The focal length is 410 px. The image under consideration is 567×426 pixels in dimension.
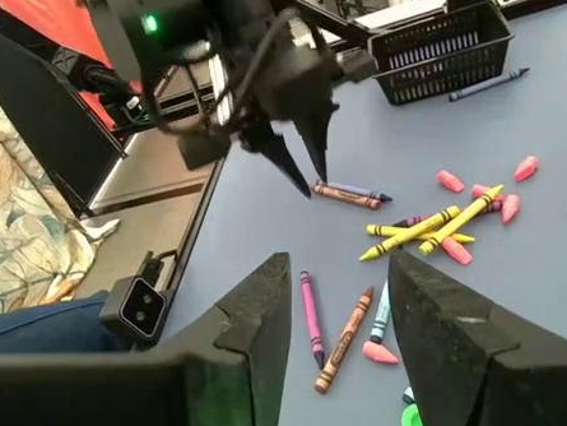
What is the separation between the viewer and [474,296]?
0.076m

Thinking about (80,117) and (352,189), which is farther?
(80,117)

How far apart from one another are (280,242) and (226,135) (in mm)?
135

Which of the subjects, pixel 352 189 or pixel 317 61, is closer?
pixel 317 61

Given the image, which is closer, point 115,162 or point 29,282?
point 29,282

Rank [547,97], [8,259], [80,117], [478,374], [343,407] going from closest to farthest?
[478,374] < [343,407] < [547,97] < [8,259] < [80,117]

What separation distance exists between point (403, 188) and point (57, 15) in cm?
289.3

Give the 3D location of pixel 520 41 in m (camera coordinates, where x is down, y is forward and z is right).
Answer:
(-0.215, 0.503, 0.298)

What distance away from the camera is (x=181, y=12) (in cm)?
28.2

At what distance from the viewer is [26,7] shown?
2.380m

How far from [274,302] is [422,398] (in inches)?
1.47

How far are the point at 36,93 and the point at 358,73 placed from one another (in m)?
2.432

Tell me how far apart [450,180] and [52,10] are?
9.617ft

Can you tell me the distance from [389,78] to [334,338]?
309 millimetres

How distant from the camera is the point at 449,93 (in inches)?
18.55

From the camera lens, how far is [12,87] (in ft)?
7.001

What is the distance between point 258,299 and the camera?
7.7 cm

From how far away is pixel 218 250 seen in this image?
451mm

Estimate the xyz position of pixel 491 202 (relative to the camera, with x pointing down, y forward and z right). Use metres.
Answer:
(-0.009, 0.336, 0.172)

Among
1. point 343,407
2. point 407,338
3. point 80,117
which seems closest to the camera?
point 407,338

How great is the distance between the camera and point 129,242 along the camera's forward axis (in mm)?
2049

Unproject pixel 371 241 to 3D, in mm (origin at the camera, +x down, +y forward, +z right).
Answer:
(26, 372, 80)

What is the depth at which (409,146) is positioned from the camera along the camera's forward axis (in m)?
0.445
